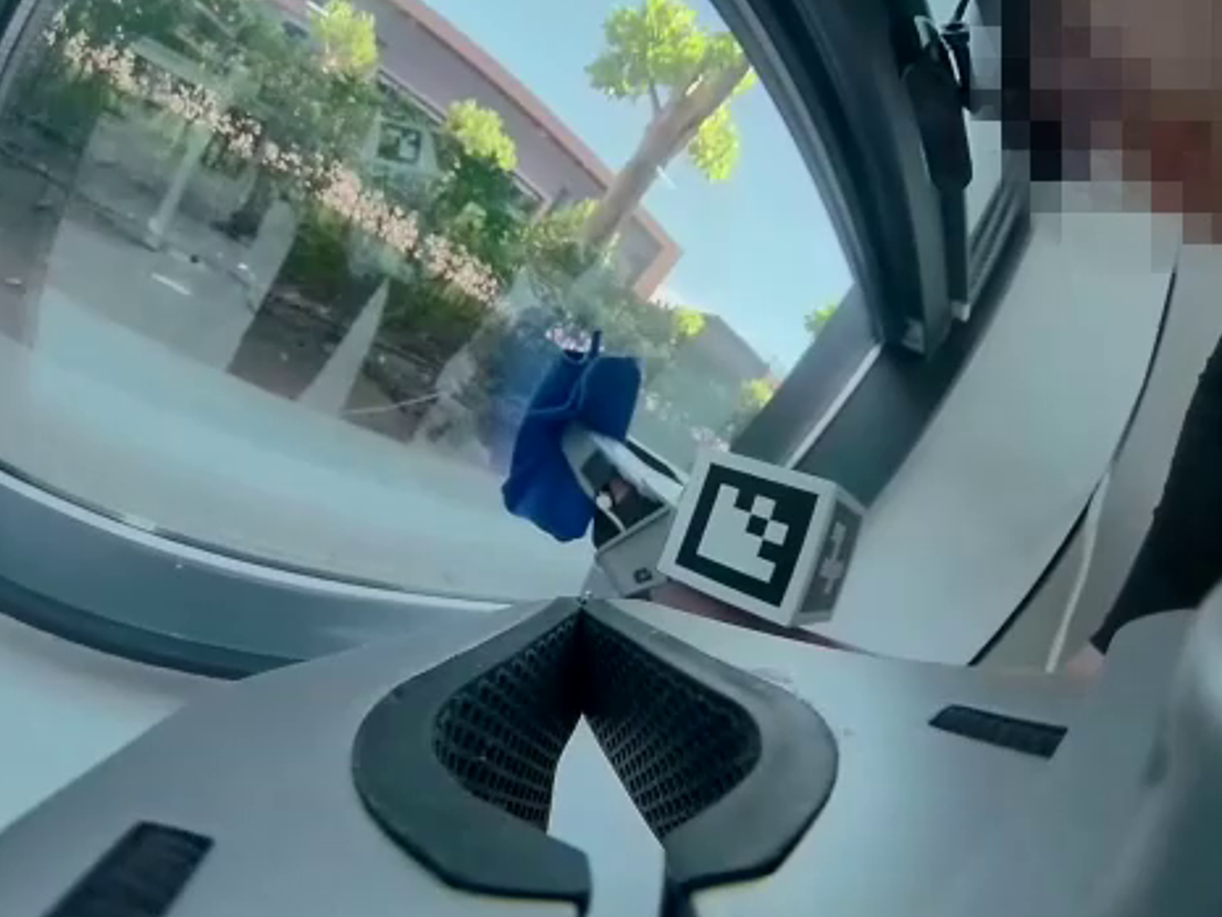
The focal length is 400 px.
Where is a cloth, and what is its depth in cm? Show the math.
Pixel: (555, 434)
Edges: (535, 525), (603, 351)
Size in pixels = √((603 - 535)² + (525 - 351)²) = 187 px
Physical size ≈ 13.7 cm
Depth = focal length × physical size / size in pixels = 400 × 13.7 / 187 = 29.3 cm
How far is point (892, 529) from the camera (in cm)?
45.4
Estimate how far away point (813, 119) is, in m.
0.263
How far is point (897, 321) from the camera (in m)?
0.471
